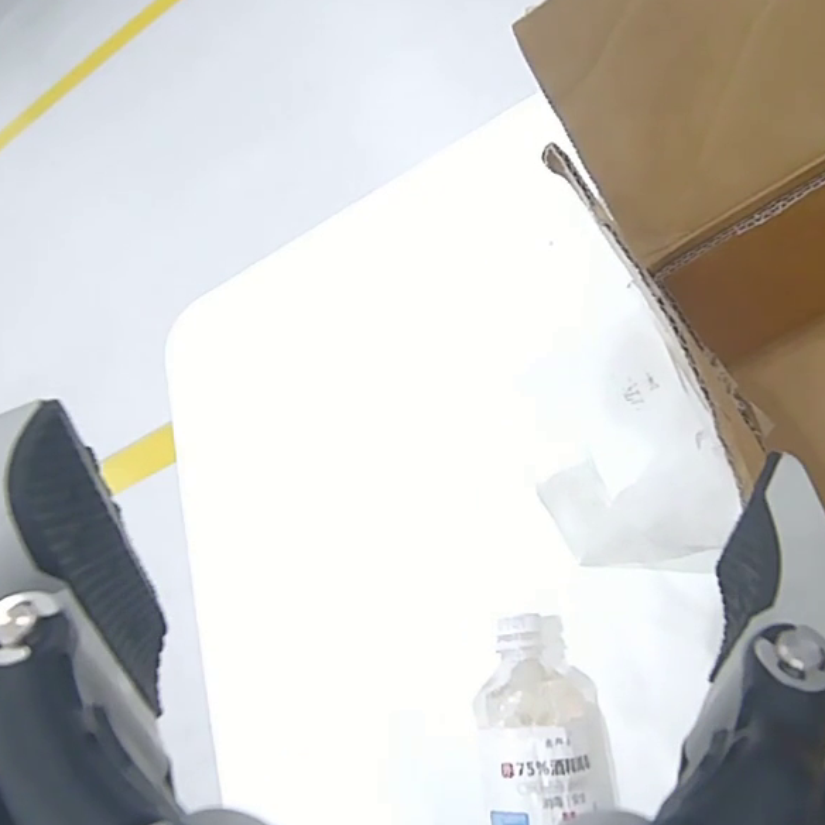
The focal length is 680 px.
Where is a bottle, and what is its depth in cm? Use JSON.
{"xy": [541, 738], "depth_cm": 42.6}
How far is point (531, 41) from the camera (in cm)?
26.5
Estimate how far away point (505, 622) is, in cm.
43.7
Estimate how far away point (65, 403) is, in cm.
173.1
